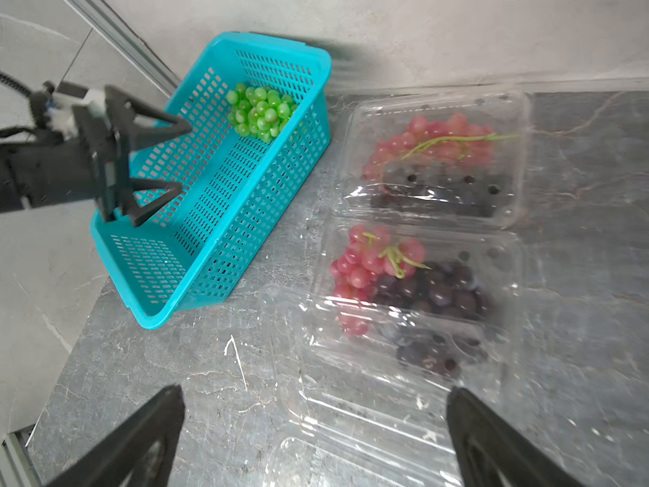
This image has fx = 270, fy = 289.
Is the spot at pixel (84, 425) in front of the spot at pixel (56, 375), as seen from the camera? yes
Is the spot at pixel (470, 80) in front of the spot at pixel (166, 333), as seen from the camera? yes
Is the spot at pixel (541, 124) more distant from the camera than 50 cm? no
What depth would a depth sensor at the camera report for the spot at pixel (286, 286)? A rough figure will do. 36 cm
